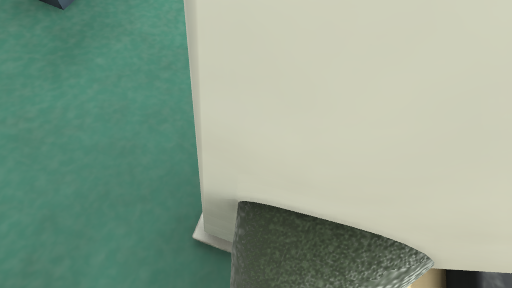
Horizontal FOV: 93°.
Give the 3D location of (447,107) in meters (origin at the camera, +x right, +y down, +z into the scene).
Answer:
(0.079, -0.015, 0.099)

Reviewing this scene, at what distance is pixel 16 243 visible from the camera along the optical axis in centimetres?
105.1

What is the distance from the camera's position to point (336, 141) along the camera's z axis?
0.479 feet

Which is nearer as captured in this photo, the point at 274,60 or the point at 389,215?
the point at 274,60

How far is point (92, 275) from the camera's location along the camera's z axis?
105.5cm

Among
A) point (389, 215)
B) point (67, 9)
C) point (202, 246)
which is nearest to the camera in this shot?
point (389, 215)

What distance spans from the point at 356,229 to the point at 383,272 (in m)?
0.064

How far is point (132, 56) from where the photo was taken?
1.553 m

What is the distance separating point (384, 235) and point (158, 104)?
4.662 ft

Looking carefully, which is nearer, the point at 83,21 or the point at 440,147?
the point at 440,147

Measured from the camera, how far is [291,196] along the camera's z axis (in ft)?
0.864

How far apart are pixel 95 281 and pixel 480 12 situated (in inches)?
54.74

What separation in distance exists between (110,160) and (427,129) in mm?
1429

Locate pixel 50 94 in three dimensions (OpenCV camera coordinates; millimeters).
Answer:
(-1146, -276, 1351)

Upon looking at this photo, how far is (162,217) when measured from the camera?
120.0cm

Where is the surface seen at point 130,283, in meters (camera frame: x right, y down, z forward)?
(-0.553, 0.615, 1.068)

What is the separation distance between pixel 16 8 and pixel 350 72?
228.0 centimetres

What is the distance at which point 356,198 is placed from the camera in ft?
0.693

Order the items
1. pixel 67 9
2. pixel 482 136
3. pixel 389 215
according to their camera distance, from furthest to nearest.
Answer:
pixel 67 9 > pixel 389 215 > pixel 482 136

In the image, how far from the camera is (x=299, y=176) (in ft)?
0.687

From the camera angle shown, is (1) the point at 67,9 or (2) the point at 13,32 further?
(1) the point at 67,9

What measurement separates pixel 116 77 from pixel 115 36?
1.100ft

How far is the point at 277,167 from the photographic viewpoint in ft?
0.682
